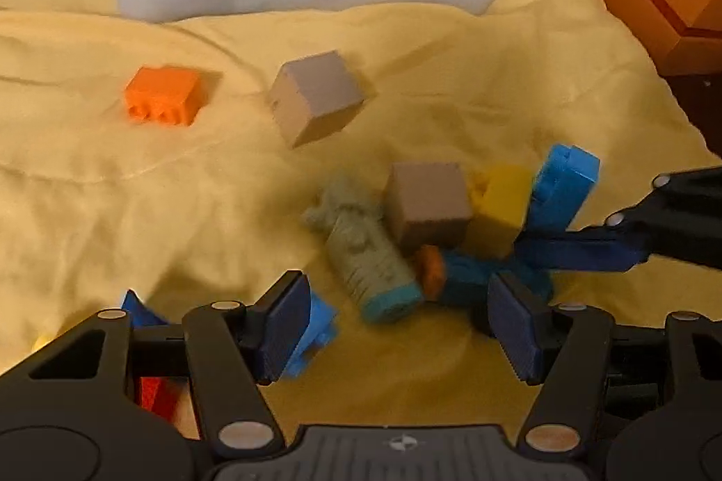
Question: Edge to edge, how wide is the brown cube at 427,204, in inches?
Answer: 1.4in or so.

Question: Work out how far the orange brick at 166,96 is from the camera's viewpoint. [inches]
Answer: Approximately 8.1in.

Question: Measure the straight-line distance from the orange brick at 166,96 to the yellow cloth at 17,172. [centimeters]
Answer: My estimate is 7.6cm.

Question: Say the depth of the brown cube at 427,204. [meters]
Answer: Roughly 0.201m from the viewpoint.

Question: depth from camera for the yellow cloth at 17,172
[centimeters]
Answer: Maybe 17.6cm.

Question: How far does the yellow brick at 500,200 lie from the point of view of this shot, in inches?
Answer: Roughly 8.2in.

